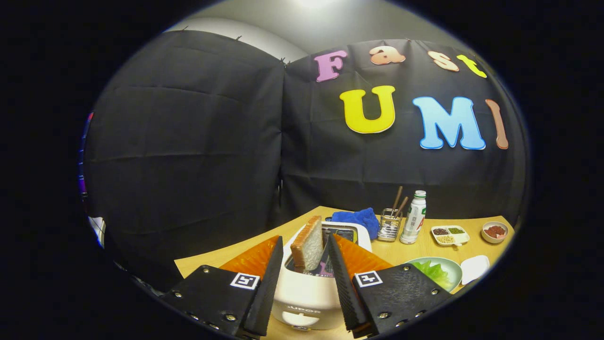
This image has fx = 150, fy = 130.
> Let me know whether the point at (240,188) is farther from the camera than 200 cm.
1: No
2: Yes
1: No
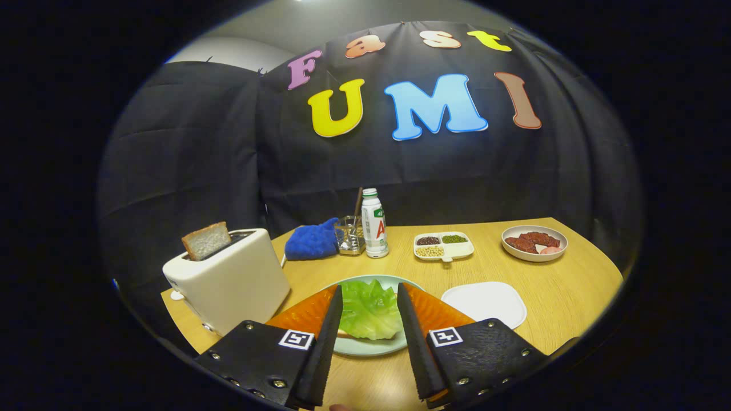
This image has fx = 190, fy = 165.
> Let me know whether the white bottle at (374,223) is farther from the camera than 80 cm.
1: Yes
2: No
2: No
